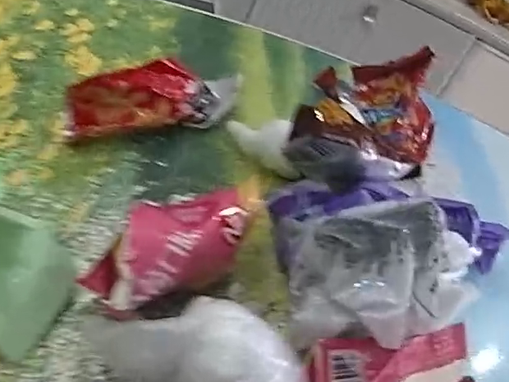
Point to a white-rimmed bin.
Not in this picture.
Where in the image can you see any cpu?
No cpu in view.
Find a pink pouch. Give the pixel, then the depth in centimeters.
(180, 245), 17 centimeters
